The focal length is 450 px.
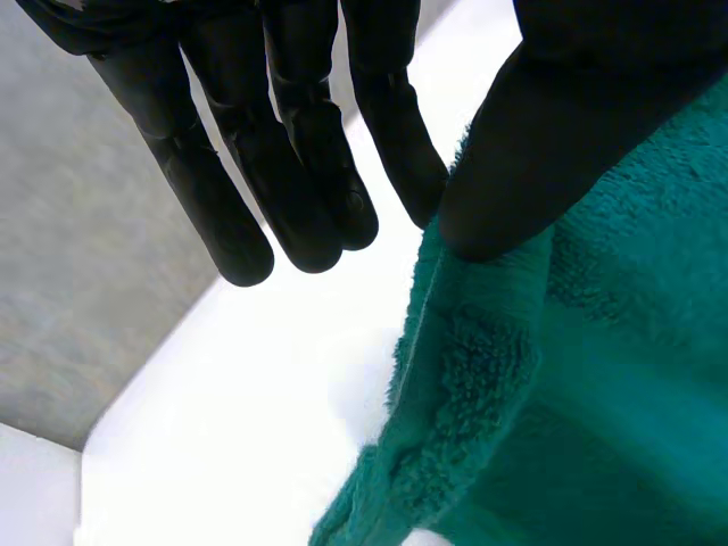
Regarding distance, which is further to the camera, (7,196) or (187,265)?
(187,265)

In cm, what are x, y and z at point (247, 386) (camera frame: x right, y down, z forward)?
(-11.4, 10.6, 43.1)

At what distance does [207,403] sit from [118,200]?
11.72 inches

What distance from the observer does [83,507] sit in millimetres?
500

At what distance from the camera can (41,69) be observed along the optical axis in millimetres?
499

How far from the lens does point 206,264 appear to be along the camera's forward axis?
0.651 metres

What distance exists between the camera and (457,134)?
0.465 metres

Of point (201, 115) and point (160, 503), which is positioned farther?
point (201, 115)

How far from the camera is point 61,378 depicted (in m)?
0.590

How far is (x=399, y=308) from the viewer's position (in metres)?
0.359

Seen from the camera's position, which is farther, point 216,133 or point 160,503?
point 216,133

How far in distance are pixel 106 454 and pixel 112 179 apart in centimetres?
34.3

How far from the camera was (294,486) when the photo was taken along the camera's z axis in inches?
12.43

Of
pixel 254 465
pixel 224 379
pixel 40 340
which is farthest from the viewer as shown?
pixel 40 340

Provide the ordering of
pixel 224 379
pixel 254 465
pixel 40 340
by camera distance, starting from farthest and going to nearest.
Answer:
1. pixel 40 340
2. pixel 224 379
3. pixel 254 465

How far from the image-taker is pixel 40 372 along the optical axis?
0.575 meters

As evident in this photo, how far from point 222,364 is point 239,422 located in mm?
104

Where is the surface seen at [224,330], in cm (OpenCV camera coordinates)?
(-16.9, 6.5, 53.8)

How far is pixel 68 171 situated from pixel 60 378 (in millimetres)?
272

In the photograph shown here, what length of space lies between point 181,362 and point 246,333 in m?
0.128

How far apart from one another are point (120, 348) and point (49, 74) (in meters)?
0.351

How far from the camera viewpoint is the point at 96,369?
0.608m

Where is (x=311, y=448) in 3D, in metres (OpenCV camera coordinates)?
(-0.040, 0.127, 0.328)
